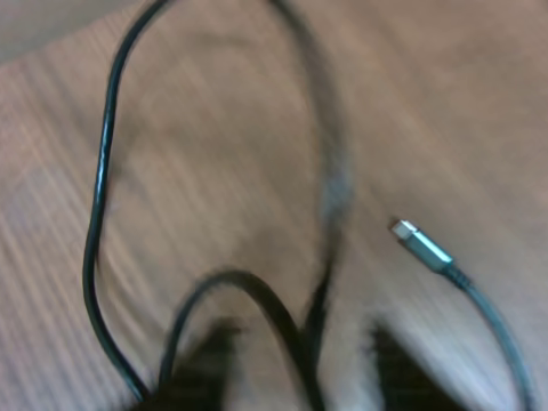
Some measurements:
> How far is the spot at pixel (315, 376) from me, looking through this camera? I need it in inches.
approx. 6.7 in
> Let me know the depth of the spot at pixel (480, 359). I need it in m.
approx. 0.165 m
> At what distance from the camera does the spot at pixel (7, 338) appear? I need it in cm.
approx. 18.4 cm
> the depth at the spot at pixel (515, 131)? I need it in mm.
approx. 191 mm
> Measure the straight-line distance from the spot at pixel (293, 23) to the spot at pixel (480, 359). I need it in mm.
approx. 205 mm
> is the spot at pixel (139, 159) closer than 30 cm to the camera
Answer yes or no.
yes
